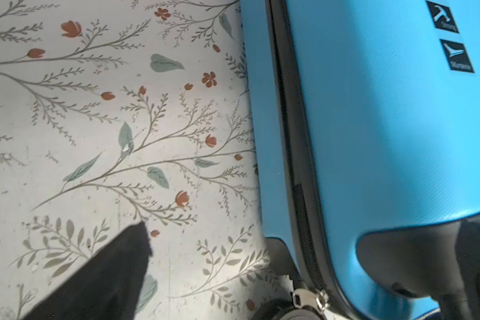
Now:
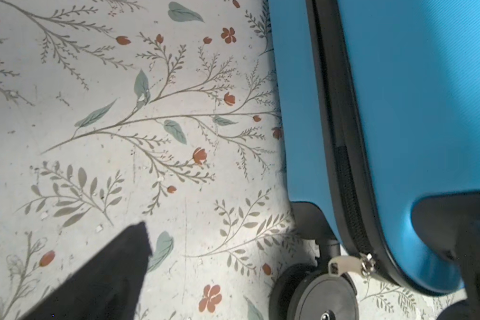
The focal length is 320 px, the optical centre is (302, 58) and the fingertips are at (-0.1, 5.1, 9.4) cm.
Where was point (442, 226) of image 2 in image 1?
[381, 261]
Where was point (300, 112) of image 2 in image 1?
[269, 151]
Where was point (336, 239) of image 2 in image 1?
[299, 274]
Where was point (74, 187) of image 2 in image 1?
[62, 239]
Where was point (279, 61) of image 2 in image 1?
[253, 102]
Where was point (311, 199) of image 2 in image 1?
[279, 235]
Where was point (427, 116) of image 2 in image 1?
[365, 157]
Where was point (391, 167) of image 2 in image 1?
[339, 205]
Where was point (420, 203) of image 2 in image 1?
[362, 239]
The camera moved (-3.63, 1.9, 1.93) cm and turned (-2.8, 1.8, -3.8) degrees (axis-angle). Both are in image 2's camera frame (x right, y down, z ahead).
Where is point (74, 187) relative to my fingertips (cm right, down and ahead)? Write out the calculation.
In image 1: (62, 239)
Lens distortion: small
Without the rotation = (62, 239) rotated by (2.8, -1.8, 3.8) degrees = (41, 207)
Shift in x = 41 − 74 = -33 px
Pixels from centre = 41 − 302 = -261 px
Depth = (focal length × move right − pixels from centre × move ahead) ÷ shift = (320 × (-3.63) − (-261) × 1.93) ÷ (-33) = (-1161.6 − (-503.73)) ÷ (-33) = -657.87 ÷ (-33) = 19.9 cm
Right of the camera ≈ -14.2 cm
Down from the camera ≈ 7.5 cm
Offset = (right, down, depth) − fingertips = (-14.2, 7.5, 19.9) − (-0.1, 5.1, 9.4) = (-14.1, 2.4, 10.5) cm
Is that point where the fingertips would close? no
